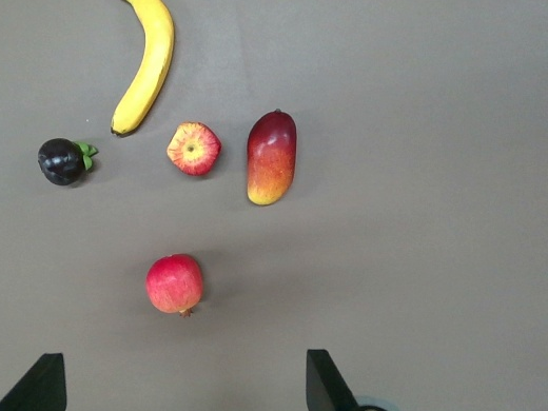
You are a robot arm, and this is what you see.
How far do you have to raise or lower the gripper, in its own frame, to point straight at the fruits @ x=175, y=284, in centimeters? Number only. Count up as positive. -7.2
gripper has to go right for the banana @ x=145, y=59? No.
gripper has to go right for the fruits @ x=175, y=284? No.
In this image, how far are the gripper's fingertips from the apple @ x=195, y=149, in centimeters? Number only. 36.4
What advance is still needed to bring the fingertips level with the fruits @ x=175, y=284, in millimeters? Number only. 363
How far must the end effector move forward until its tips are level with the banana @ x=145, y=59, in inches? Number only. 14.3
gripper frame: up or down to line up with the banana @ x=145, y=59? up
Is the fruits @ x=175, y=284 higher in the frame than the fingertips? Yes.
